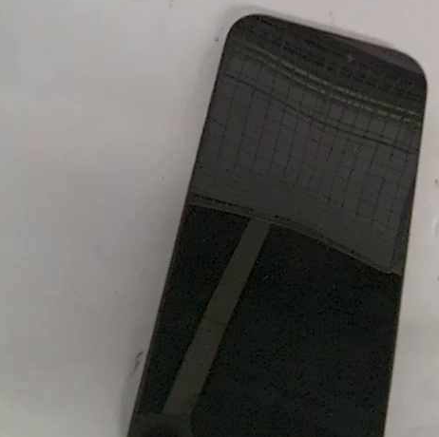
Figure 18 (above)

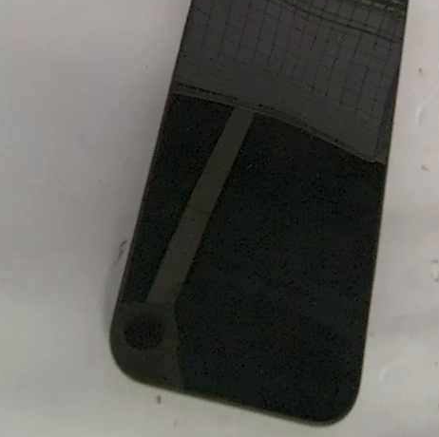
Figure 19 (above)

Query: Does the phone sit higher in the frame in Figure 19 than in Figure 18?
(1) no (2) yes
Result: 2
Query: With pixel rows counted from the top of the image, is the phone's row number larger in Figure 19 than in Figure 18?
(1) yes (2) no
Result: 2
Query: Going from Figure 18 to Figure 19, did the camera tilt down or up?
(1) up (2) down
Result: 2
